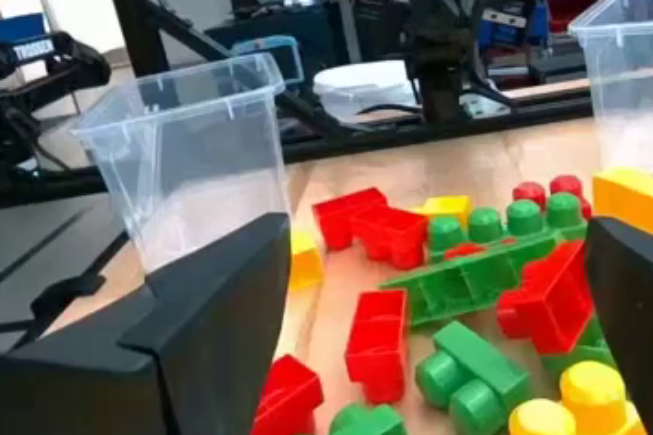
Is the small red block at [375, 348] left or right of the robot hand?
Left, no doubt.
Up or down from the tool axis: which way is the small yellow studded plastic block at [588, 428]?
You'd move down.
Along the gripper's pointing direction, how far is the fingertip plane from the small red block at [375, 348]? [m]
The small red block at [375, 348]: 0.176m.
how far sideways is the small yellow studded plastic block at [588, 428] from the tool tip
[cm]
Maybe 7.3cm right.
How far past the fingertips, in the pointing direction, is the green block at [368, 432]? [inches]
4.5in ahead.
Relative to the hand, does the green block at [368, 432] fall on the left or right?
Easy: left.
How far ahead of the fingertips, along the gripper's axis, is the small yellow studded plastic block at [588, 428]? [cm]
9.2cm from the fingertips.
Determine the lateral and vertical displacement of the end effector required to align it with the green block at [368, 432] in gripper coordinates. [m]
Move 0.020m left and 0.175m down.
